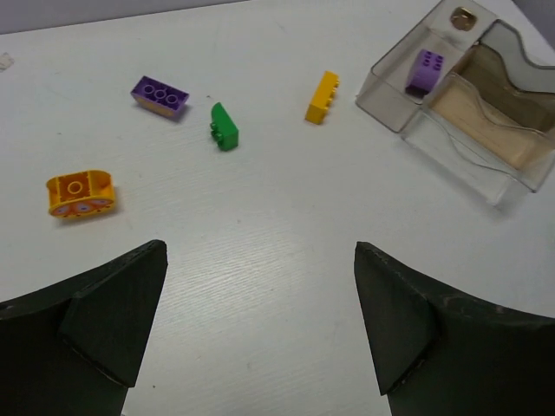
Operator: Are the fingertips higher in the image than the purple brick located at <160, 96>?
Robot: No.
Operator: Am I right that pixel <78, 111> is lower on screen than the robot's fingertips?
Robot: No.
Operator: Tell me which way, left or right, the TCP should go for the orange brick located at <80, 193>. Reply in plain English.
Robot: To grasp the orange brick located at <80, 193>, the jaws have to slide left.
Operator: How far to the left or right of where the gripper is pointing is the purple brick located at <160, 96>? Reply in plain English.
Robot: Relative to the jaws, the side-to-side position of the purple brick located at <160, 96> is 5.3 inches to the left.
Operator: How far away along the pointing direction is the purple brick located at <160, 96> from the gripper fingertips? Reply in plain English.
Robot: Moving straight along its axis, the tool tip reaches the level of the purple brick located at <160, 96> after 11.7 inches.
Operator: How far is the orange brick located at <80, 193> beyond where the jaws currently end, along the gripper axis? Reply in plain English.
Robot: In the pointing direction, the distance still to close between the jaws and the orange brick located at <80, 193> is 5.7 inches.
